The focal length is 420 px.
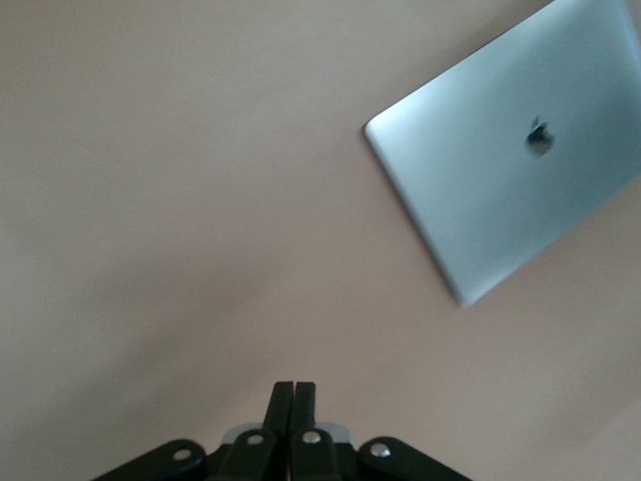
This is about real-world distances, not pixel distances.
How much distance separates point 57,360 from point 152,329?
0.07 m

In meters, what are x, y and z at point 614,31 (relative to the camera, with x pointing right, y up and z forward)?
(0.291, 0.207, 0.411)

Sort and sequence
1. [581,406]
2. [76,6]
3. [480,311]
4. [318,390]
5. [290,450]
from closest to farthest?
1. [290,450]
2. [76,6]
3. [318,390]
4. [480,311]
5. [581,406]

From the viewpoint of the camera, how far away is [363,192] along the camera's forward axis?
0.37m

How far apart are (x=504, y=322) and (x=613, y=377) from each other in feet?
0.60

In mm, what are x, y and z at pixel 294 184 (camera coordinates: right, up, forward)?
(-22, 47, 354)

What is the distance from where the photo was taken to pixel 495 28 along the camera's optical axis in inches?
15.20

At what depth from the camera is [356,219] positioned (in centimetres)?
37.3

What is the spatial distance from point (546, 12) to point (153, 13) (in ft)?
1.15

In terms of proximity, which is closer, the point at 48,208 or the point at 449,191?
the point at 48,208

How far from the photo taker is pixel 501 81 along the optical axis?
0.39 m

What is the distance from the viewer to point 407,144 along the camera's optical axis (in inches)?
14.67

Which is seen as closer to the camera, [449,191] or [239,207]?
[239,207]

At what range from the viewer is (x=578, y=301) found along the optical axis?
455 mm

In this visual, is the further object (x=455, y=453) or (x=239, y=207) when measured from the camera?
(x=455, y=453)

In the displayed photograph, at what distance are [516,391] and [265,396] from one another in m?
0.28

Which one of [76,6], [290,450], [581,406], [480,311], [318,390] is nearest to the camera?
[290,450]

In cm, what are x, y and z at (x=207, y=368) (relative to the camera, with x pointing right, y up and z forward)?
(-9.8, -11.1, 35.5)

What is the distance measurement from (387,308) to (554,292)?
0.20 metres

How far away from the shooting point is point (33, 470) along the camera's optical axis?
0.33 meters

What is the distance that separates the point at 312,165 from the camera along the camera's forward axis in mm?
356

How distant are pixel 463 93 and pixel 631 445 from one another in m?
0.49

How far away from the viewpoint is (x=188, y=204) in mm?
333
